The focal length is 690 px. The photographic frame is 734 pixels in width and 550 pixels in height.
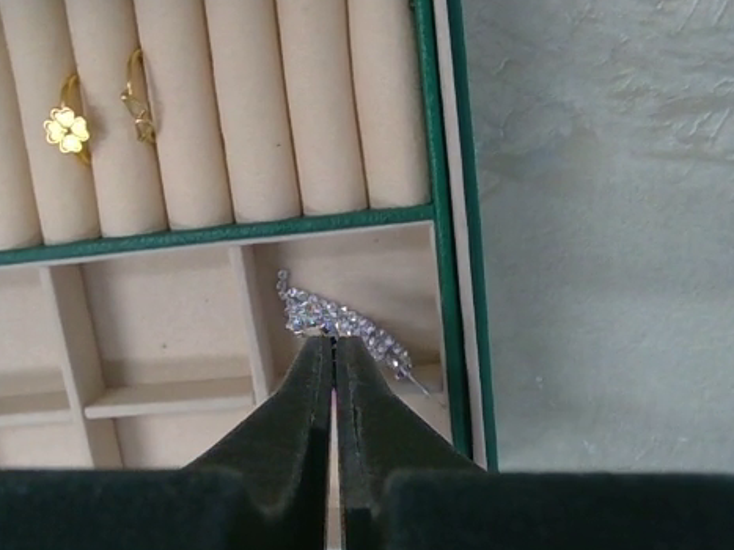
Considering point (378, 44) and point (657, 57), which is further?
point (657, 57)

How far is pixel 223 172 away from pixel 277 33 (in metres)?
0.034

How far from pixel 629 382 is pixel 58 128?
0.583ft

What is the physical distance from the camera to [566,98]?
199mm

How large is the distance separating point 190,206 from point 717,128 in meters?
0.149

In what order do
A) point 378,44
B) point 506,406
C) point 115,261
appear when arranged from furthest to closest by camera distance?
point 506,406 → point 115,261 → point 378,44

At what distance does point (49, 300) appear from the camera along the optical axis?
0.167 metres

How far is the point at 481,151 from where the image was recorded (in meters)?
0.205

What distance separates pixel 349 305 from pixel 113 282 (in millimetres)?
63

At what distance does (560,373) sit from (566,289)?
0.027m

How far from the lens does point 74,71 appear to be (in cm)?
15.7

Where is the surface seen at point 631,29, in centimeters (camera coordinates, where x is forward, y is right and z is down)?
(19.4, 7.4, -6.9)

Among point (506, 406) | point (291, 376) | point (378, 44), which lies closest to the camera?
point (291, 376)

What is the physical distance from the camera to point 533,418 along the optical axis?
0.221 meters

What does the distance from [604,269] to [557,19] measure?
0.074 m

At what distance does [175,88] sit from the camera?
154 mm

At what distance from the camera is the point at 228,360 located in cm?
18.0

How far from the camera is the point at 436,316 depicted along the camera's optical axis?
16.5 cm

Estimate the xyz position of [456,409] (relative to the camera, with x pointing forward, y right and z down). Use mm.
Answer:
(161, 21, 32)

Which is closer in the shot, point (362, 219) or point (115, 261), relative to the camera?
point (362, 219)

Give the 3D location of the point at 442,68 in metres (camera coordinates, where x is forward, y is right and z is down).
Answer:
(0.143, 0.016, -0.043)

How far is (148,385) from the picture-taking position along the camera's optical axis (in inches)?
7.16

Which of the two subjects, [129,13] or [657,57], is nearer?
[129,13]
